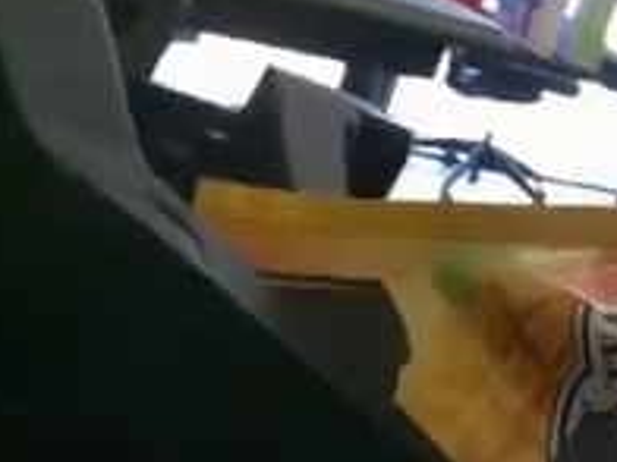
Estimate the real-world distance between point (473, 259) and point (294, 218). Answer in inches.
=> 1.0 inches
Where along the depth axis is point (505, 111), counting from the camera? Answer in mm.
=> 3823 millimetres
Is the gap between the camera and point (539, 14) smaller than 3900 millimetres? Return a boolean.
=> true
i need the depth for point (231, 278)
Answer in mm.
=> 113 millimetres
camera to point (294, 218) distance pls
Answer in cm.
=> 14.0 centimetres
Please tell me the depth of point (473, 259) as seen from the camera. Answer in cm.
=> 12.6 centimetres
